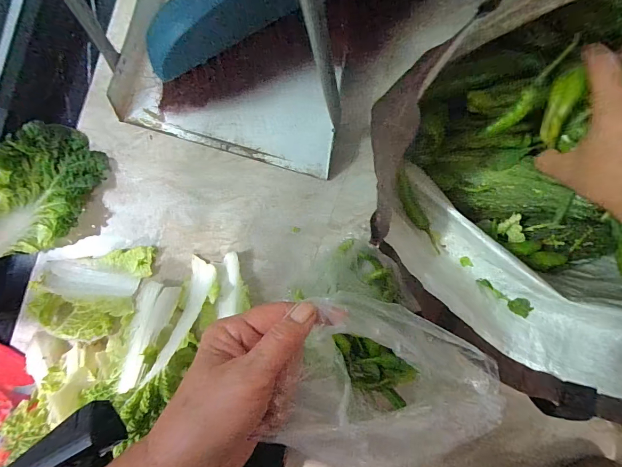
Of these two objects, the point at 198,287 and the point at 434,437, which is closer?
the point at 434,437

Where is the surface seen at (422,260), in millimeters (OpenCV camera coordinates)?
(118, 30, 370)

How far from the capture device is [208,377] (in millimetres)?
196

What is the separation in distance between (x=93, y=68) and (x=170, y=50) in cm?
22.6

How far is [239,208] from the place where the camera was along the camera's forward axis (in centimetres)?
50.7

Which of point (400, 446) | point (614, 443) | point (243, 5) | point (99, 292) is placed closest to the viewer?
point (400, 446)

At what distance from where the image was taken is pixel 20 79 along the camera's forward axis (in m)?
0.448

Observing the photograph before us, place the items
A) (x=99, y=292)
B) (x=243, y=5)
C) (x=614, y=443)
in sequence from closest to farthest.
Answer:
(x=243, y=5) → (x=99, y=292) → (x=614, y=443)

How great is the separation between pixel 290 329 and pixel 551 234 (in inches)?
14.53

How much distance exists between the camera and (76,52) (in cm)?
50.1

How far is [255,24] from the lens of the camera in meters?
0.401

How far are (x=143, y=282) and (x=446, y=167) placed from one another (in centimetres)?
44.2

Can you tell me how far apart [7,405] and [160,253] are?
33.2 centimetres

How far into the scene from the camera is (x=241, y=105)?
48.3 centimetres

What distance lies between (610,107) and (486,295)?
20.3cm

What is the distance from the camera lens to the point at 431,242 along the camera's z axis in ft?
1.296

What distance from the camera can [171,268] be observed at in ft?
1.647

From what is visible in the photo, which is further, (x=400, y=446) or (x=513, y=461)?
(x=513, y=461)

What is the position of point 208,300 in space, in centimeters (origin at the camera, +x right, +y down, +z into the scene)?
(-14.6, 9.5, 47.9)

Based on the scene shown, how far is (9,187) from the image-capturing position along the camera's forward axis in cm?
46.9

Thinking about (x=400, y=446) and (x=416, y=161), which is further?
(x=416, y=161)

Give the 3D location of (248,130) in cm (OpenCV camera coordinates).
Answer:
(-8.9, -14.4, 49.4)

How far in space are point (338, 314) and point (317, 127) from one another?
0.329 meters
